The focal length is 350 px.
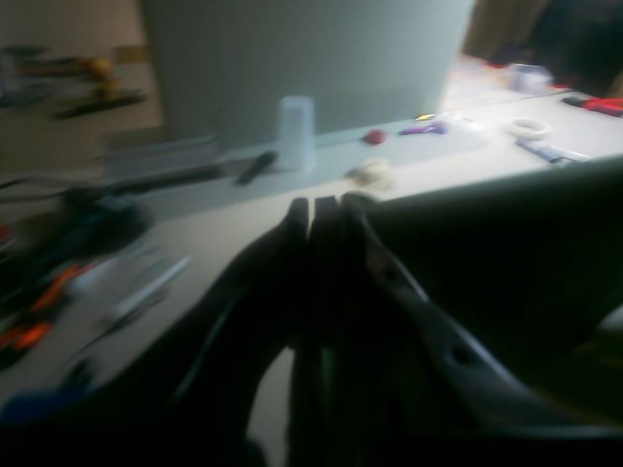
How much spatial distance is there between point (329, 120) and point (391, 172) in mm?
234

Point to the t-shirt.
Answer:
[518,259]

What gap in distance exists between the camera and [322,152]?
816mm

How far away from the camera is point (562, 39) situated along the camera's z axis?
138.2 centimetres

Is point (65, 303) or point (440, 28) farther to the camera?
point (440, 28)

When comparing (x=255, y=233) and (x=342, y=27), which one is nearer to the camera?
(x=255, y=233)

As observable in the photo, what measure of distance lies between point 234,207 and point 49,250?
273 mm

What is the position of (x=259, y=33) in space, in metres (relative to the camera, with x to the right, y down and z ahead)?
(-0.100, -0.391, 0.694)

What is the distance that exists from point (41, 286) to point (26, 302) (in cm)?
2.6

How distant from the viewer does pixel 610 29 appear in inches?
50.20

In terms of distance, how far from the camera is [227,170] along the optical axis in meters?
0.74

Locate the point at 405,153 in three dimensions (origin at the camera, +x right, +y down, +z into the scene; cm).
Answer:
(22.1, -18.8, 82.2)

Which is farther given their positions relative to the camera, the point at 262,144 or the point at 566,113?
the point at 566,113

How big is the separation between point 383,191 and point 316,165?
16.2cm

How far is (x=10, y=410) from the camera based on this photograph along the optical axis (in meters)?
0.35

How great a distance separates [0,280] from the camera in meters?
0.45

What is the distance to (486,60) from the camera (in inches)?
60.82

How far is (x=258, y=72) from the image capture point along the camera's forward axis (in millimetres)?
738
